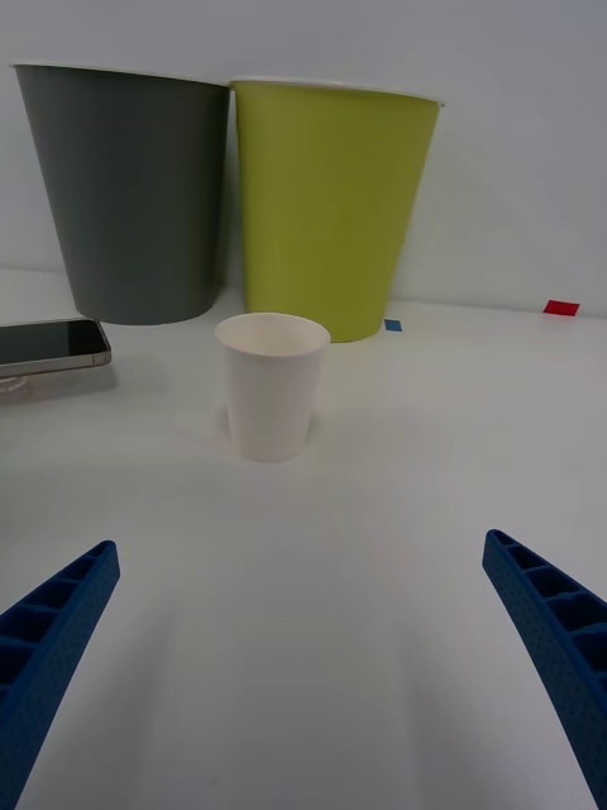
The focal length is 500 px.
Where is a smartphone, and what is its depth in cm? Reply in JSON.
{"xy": [48, 344], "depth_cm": 37.9}
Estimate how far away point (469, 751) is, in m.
0.185
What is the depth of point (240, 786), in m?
0.170
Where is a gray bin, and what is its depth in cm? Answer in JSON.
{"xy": [133, 191], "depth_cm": 45.4}
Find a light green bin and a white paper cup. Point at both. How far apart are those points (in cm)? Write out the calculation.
Light green bin: pixel (329, 204), depth ≈ 44.5 cm
White paper cup: pixel (271, 382), depth ≈ 29.0 cm
Gap in the image plane ≈ 17.3 cm
Depth gap = 44.5 - 29.0 = 15.5 cm
Distance = √(gap in the image plane² + depth gap²) = √(17.3² + 15.5²) = 23.2 cm
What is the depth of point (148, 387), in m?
0.411
